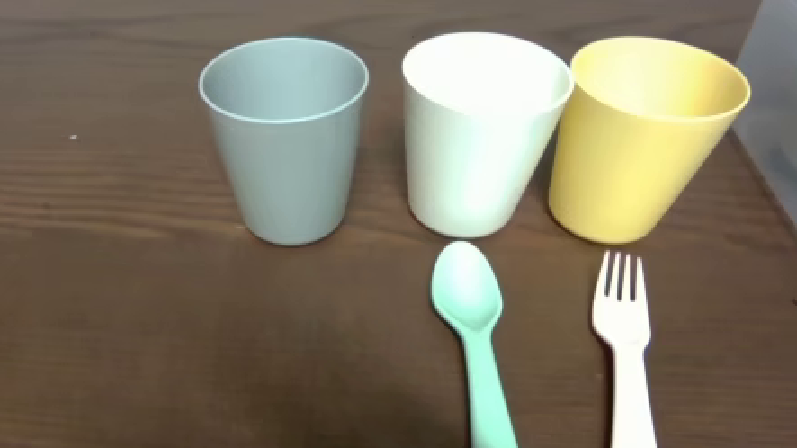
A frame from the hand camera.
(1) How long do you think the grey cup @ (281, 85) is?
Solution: 102mm.
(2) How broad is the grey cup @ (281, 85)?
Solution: 64mm.
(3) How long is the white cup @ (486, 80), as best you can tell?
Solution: 100mm.
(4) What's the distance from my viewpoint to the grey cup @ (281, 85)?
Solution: 301mm.
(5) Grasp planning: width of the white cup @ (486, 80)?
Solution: 66mm.
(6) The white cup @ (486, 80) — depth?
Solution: 304mm.
